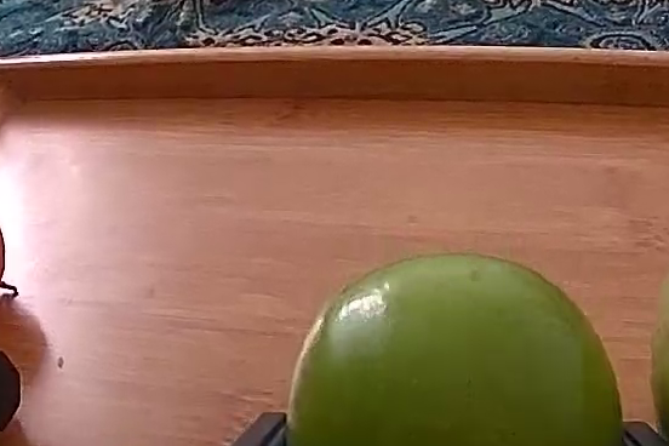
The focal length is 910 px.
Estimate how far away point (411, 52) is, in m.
0.320
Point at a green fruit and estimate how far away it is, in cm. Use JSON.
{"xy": [456, 417], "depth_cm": 11.2}
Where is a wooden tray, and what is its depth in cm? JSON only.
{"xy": [370, 124], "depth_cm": 31.0}
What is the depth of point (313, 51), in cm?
32.6
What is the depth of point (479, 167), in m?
0.283
